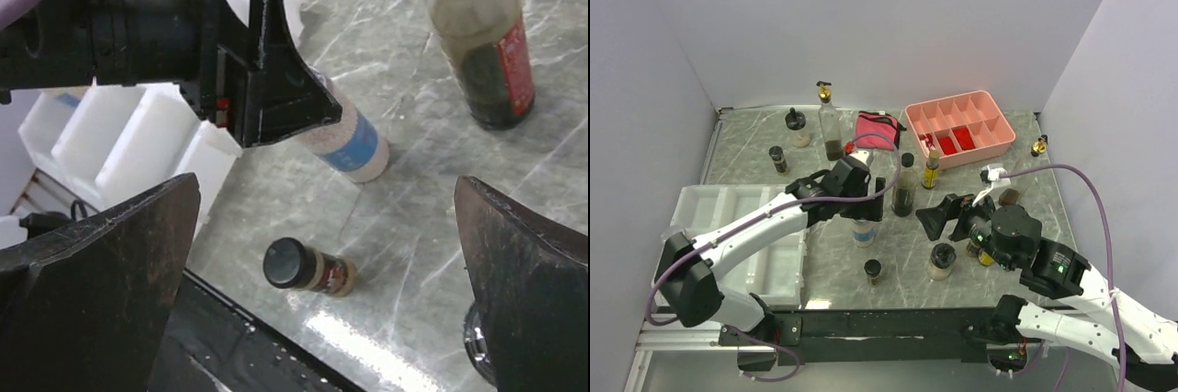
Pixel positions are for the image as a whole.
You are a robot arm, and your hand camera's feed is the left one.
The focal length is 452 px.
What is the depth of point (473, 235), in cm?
12.9
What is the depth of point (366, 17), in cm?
56.4
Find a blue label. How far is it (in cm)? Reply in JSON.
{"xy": [354, 147], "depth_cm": 41.1}
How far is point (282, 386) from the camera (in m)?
0.430
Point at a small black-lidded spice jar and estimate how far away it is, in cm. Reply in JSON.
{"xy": [306, 267], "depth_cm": 36.0}
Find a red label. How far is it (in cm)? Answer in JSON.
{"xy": [516, 72], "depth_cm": 34.9}
